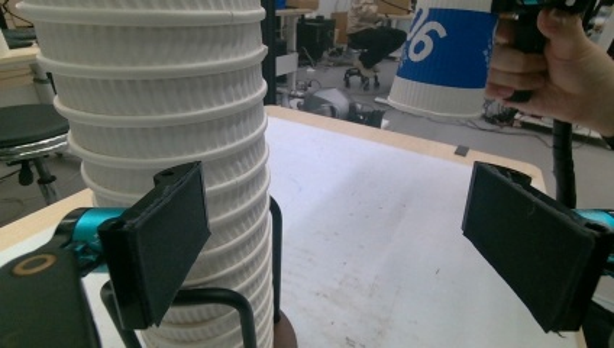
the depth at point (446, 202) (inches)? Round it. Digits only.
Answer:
17
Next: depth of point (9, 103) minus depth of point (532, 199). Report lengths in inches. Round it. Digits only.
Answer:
55
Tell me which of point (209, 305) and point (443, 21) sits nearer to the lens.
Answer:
point (209, 305)
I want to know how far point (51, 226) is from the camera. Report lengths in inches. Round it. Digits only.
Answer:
14
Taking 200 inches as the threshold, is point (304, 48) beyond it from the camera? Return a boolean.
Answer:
false
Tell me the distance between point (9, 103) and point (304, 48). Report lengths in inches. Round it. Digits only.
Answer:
114
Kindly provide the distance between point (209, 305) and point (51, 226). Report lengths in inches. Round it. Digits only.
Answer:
13
